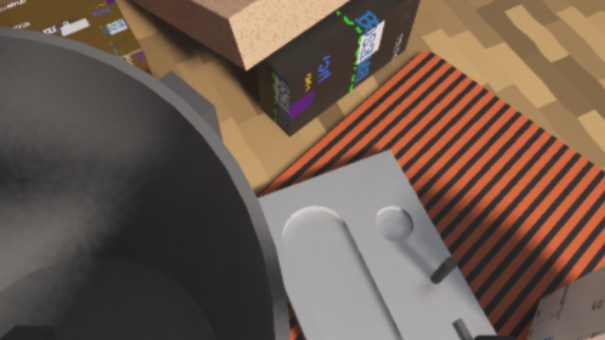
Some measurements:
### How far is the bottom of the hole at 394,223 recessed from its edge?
Approximately 0.5 centimetres

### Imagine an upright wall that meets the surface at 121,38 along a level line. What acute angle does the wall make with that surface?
Approximately 90°

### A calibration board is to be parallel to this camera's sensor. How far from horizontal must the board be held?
Approximately 29°

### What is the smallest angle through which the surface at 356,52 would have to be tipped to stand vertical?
Approximately 0°

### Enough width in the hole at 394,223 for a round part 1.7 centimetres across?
Yes

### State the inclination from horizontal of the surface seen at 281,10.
Approximately 71°

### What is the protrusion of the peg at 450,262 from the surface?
Approximately 3.1 centimetres

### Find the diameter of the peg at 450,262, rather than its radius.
Approximately 0.7 centimetres

